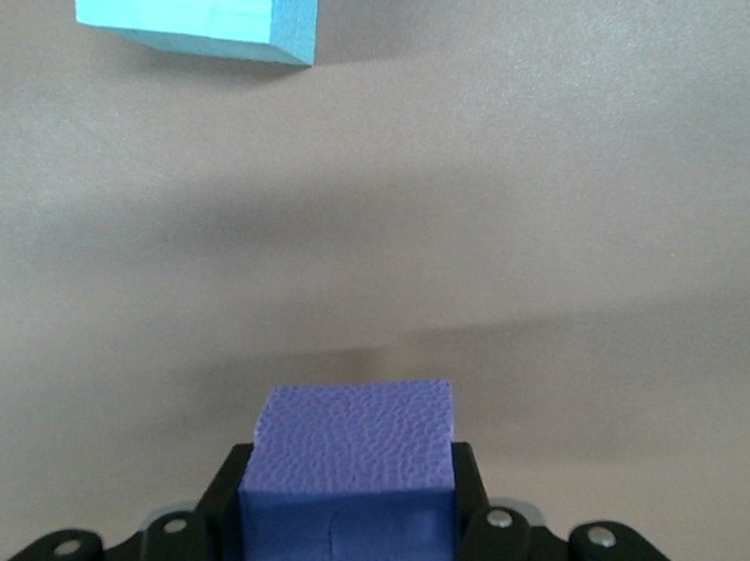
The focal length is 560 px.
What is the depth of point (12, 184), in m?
0.245
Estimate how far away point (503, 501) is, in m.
0.257
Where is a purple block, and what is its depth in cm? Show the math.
Position in the image: (349, 483)
Edges: (239, 492), (453, 492)
Apparent span = 453 - 239 = 214 px
Real span ≈ 4.9 cm
Distance = focal length × real span / apparent span = 560 × 4.9 / 214 = 12.8 cm
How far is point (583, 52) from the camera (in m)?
0.212
